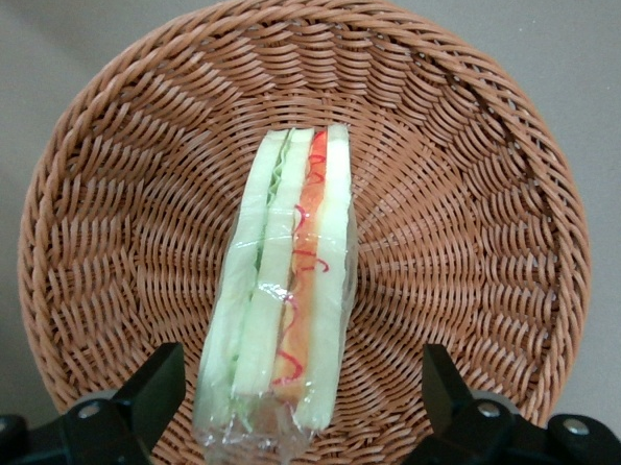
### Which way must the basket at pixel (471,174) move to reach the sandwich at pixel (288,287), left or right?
left

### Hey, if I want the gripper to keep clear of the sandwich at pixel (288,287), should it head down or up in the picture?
down

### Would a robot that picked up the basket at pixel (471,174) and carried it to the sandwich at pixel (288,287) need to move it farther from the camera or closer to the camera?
closer

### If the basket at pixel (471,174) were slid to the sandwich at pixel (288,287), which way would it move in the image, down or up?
down

